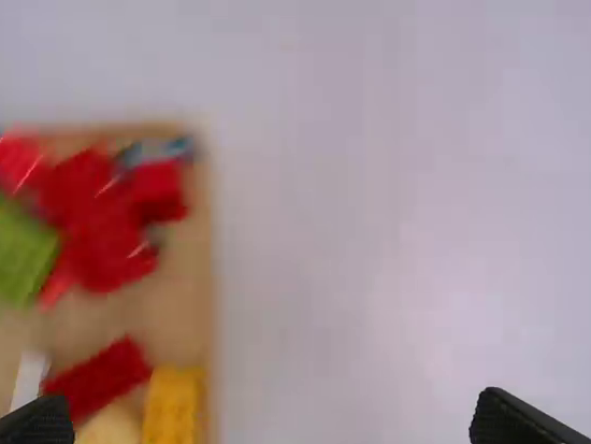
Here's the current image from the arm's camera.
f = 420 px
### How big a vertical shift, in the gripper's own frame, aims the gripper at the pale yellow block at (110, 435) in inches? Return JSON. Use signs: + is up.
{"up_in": -5.8}

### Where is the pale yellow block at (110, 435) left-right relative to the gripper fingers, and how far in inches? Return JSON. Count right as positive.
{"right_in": -4.1}

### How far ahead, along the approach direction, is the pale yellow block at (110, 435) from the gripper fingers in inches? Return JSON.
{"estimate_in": 4.8}

